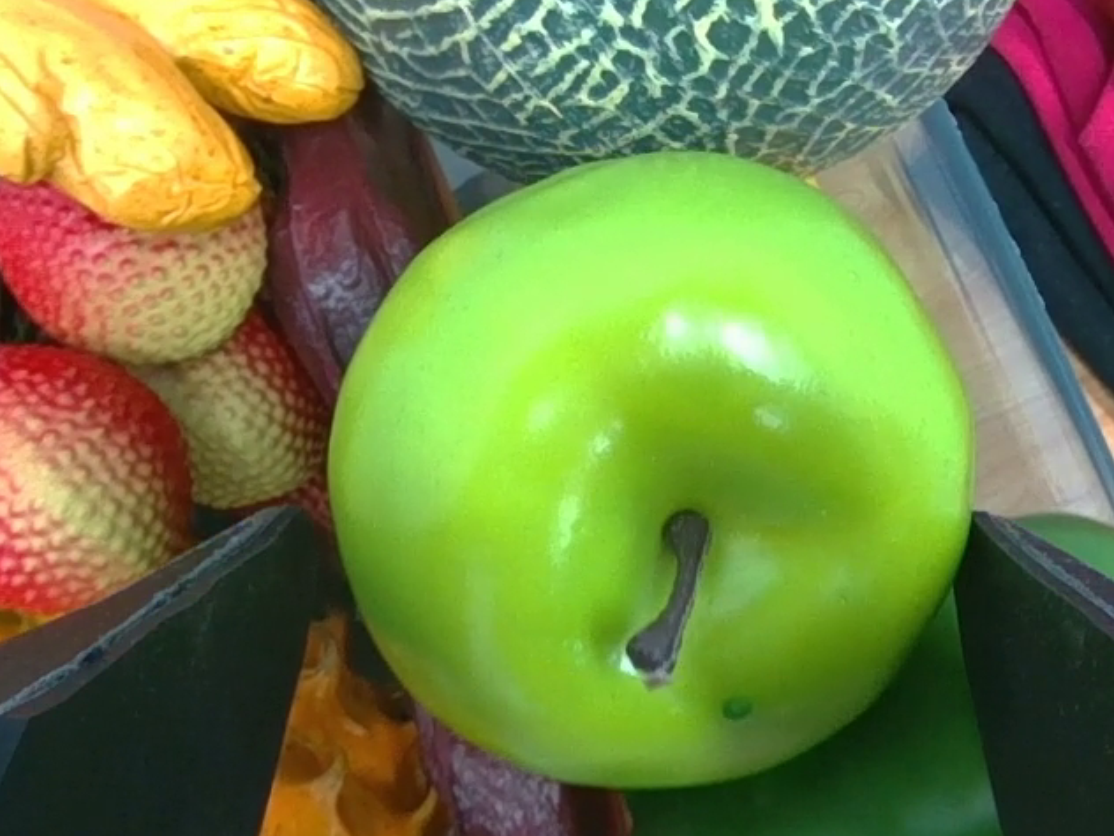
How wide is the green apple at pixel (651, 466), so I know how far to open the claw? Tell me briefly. About 7.3 centimetres across.
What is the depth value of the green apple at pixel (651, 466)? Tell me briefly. Around 12.1 centimetres.
